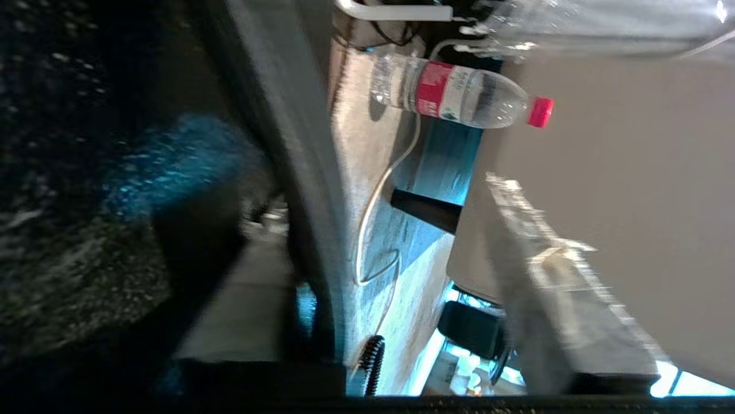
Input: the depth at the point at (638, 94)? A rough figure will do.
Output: Depth: 432mm.
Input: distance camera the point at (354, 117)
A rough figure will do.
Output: Roughly 410mm from the viewpoint.
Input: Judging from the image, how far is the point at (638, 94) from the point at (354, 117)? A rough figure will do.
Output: Just about 335mm.
